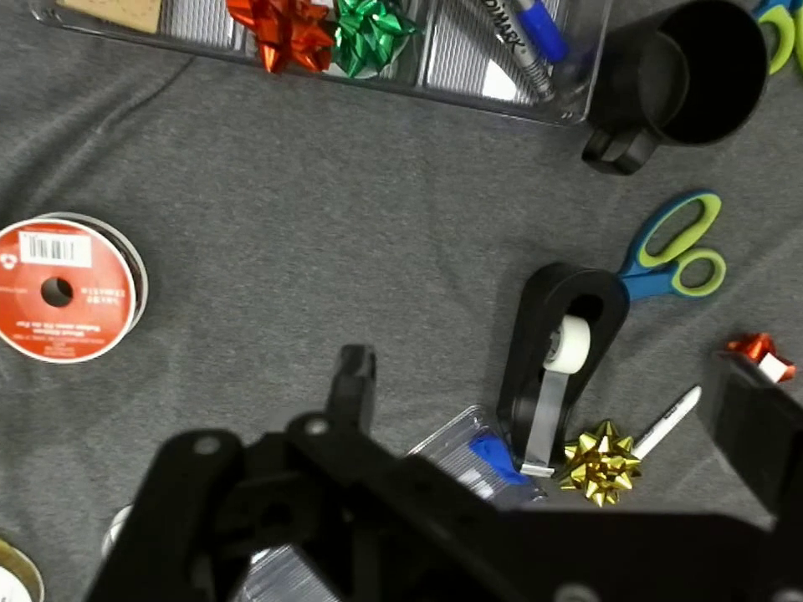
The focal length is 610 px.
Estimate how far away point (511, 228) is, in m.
0.473
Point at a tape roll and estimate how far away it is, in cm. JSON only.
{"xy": [568, 352], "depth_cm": 43.6}
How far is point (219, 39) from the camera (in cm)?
39.8
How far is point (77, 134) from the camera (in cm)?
40.6
